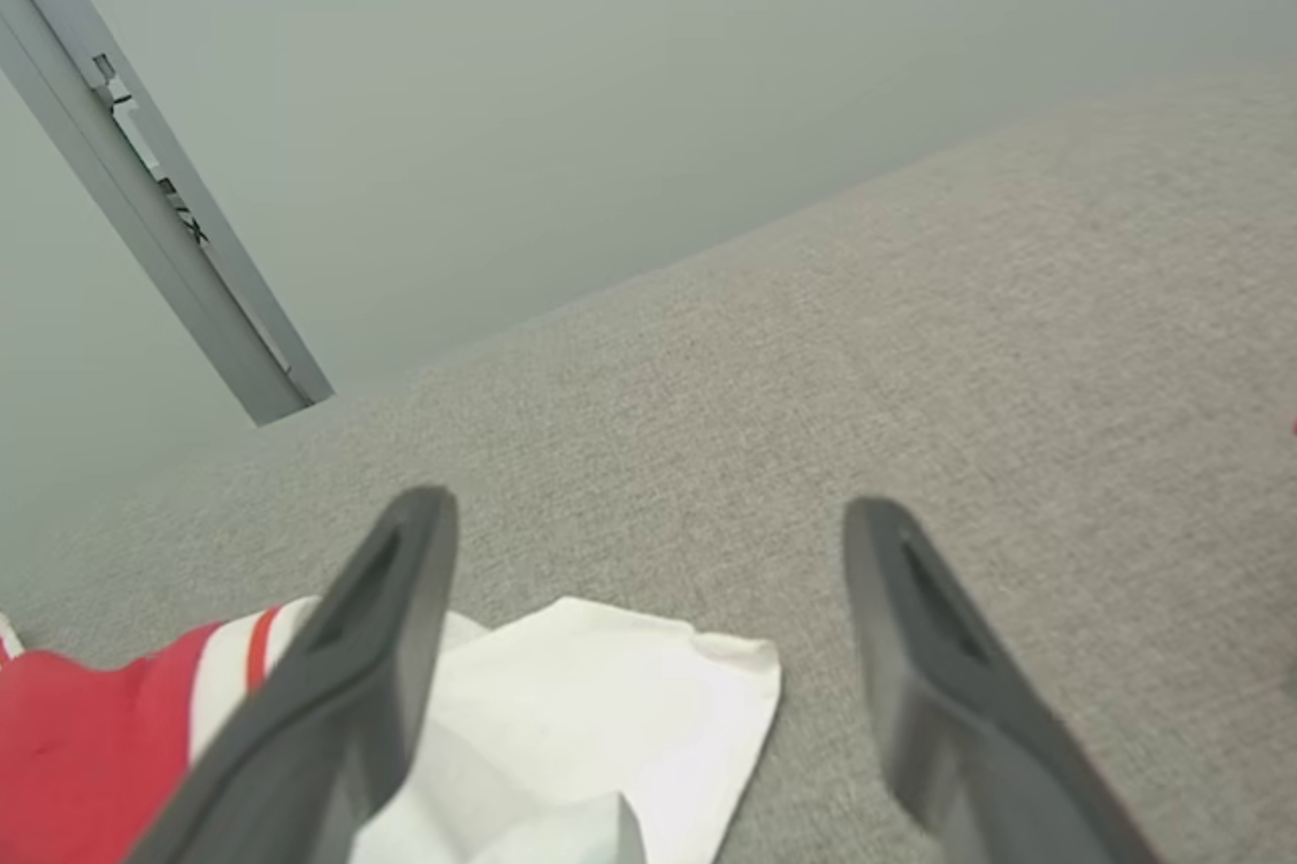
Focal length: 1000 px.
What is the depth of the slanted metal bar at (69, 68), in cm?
61.5
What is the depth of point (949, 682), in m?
0.083
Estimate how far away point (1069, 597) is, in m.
0.198
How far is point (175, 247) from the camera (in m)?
0.661
